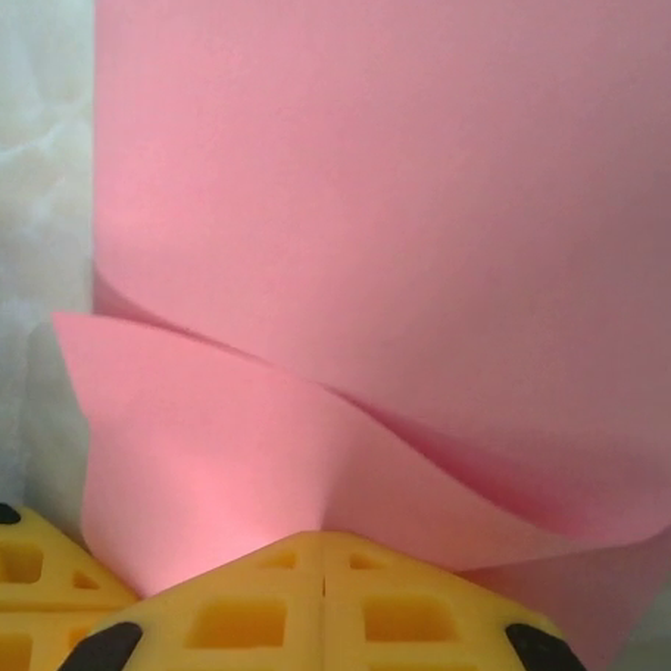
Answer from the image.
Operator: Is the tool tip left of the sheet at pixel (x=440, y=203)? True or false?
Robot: true
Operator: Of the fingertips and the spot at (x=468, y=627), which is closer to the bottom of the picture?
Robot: the spot at (x=468, y=627)
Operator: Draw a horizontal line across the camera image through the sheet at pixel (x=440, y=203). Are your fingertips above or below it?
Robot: below
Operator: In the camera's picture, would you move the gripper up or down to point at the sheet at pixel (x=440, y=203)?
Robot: up
